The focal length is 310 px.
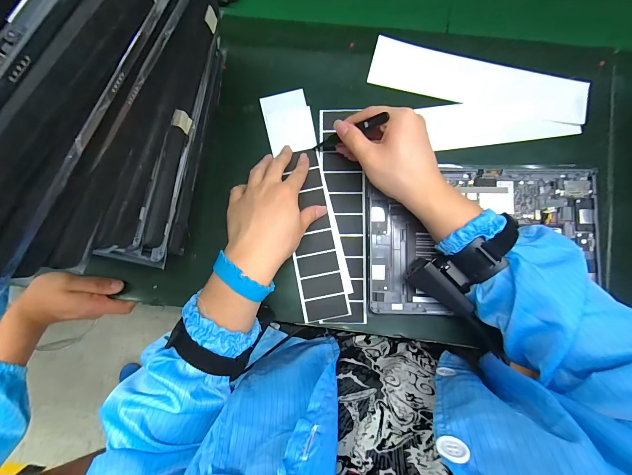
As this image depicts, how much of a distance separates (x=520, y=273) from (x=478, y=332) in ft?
0.319

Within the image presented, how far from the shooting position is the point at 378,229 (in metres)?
0.358

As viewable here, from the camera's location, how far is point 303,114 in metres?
0.396

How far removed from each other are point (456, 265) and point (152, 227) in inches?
11.63

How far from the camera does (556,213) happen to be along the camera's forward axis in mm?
361

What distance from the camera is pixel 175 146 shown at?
0.910 feet

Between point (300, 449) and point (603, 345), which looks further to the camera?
point (603, 345)

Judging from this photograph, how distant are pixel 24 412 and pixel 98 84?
369 mm

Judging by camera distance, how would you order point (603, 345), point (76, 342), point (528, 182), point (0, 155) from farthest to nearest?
1. point (76, 342)
2. point (528, 182)
3. point (603, 345)
4. point (0, 155)

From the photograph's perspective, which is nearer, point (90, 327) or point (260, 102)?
point (260, 102)

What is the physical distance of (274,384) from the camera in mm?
297

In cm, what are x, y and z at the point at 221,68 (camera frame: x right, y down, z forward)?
(-12.1, -21.6, 38.8)

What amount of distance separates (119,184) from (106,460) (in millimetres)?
237

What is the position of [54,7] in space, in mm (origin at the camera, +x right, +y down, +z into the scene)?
(-102, -90, 115)

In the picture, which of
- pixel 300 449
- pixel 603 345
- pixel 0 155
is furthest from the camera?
pixel 603 345

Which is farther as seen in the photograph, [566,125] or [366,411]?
[566,125]

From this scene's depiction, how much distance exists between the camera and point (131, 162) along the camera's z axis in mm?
218

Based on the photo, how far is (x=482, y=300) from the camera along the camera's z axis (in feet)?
1.003

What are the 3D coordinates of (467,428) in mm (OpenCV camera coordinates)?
(105, 133, 217)

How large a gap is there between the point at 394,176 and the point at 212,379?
260mm

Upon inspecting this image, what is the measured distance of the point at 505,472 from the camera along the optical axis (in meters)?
0.183

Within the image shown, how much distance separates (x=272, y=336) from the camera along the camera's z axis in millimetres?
507

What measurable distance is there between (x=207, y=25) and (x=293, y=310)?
310mm
